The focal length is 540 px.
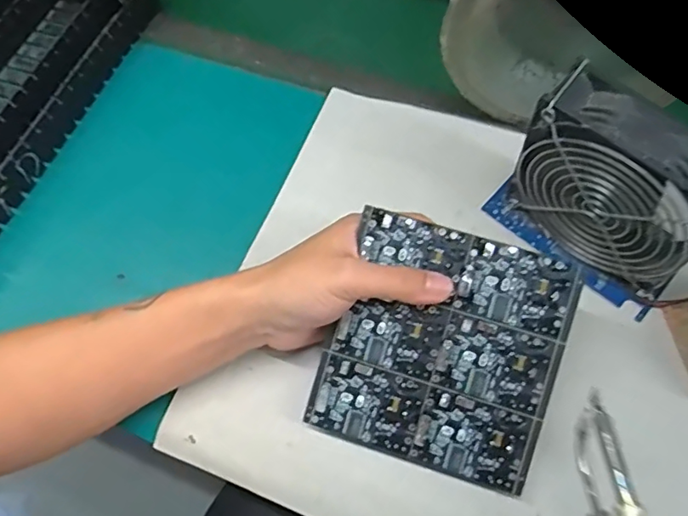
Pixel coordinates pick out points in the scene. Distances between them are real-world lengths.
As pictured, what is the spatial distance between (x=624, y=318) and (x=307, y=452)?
0.234 m

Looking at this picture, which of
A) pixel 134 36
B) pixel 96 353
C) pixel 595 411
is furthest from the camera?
pixel 134 36

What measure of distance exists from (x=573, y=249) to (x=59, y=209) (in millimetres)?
398

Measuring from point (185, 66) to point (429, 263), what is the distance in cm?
30.7

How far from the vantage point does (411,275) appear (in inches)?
12.28

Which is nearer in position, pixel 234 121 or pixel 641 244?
pixel 641 244

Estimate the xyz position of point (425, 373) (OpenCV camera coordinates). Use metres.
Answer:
(0.050, 0.070, 0.329)

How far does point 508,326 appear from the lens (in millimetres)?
319

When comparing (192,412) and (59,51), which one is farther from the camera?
(59,51)

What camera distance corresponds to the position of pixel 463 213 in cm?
41.2

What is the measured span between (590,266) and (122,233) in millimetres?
351

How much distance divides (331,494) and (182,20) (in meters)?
0.435

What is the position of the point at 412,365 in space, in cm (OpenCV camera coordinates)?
(4.2, 6.6, 33.1)

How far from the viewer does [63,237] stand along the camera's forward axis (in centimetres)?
43.9

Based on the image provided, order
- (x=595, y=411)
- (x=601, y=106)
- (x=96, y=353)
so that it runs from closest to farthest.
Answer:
(x=595, y=411) → (x=601, y=106) → (x=96, y=353)

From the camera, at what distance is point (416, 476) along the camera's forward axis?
0.344 metres

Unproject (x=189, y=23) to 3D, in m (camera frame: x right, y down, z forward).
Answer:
(-0.145, -0.221, 0.516)

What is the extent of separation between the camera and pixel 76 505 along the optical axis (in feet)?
3.308

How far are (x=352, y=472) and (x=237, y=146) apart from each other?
267 millimetres

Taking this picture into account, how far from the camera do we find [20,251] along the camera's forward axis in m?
0.442

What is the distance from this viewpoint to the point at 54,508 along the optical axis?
100.0cm

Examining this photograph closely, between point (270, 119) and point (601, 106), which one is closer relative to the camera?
point (601, 106)

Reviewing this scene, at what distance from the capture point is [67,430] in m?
0.348
